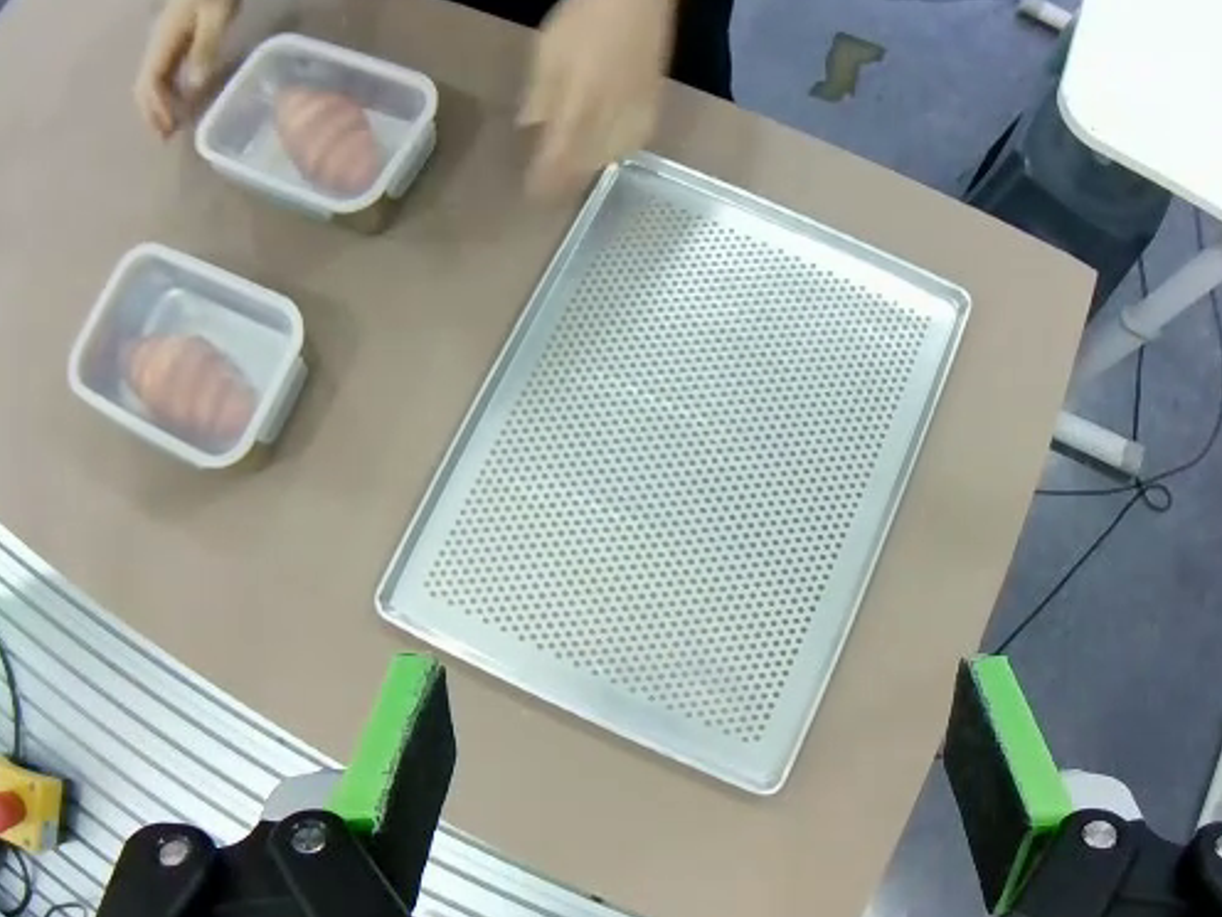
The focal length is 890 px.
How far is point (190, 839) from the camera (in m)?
0.090
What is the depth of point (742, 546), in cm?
61.9
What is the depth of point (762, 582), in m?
0.612
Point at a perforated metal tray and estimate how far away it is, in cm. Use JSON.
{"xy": [686, 462], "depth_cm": 63.3}
